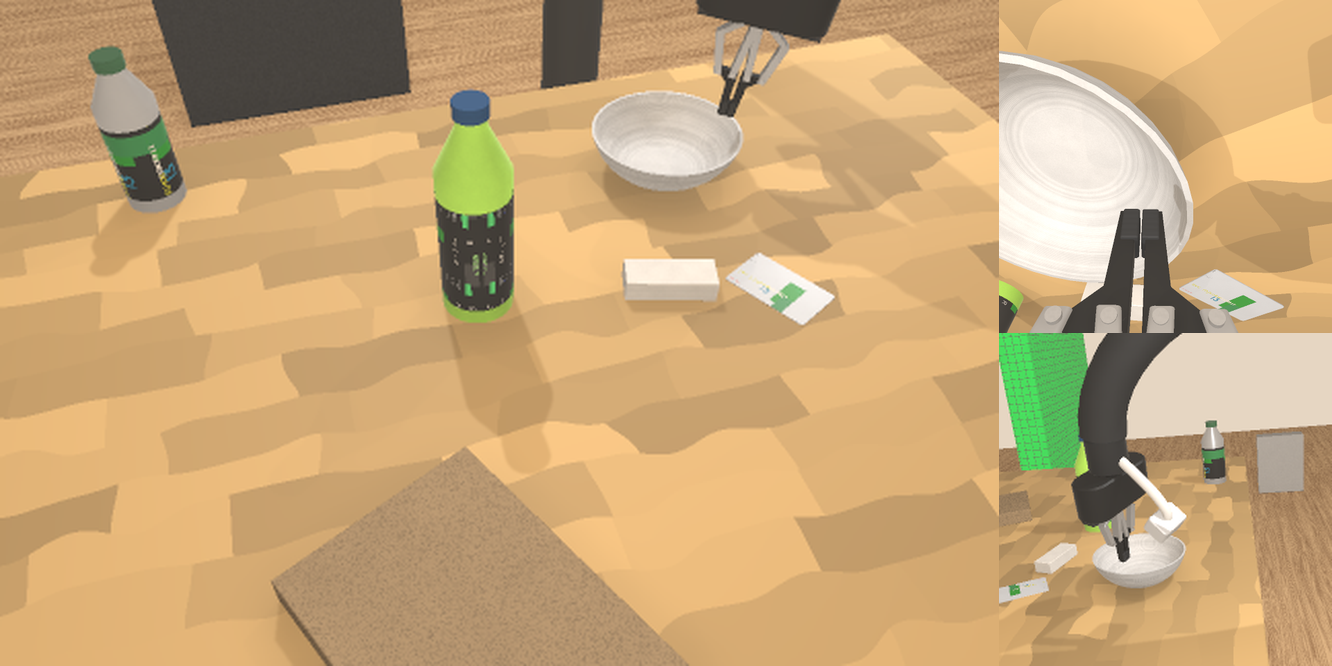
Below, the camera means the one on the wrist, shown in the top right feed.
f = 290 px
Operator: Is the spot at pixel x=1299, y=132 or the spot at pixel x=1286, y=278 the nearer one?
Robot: I'd say the spot at pixel x=1299, y=132.
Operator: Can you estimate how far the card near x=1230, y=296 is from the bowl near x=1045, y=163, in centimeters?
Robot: Around 21.0 cm, point to point.
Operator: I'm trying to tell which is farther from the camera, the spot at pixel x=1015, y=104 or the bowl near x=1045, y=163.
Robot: It's the bowl near x=1045, y=163.
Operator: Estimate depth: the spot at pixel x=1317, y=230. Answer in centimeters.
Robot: It's 20.4 cm away.
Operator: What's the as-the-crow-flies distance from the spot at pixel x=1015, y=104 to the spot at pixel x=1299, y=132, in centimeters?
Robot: I get 15.8 cm.
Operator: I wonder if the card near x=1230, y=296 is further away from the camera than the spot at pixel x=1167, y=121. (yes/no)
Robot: Yes.
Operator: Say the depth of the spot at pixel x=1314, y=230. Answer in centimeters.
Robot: It's 20.5 cm away.
